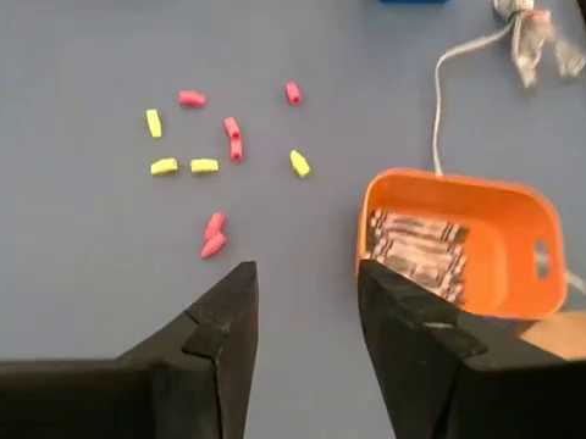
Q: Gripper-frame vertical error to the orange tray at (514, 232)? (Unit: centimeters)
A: 7.4 centimeters down
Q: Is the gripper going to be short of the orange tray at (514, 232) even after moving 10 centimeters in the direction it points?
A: yep
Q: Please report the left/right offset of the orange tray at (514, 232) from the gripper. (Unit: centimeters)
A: 19.9 centimeters to the right
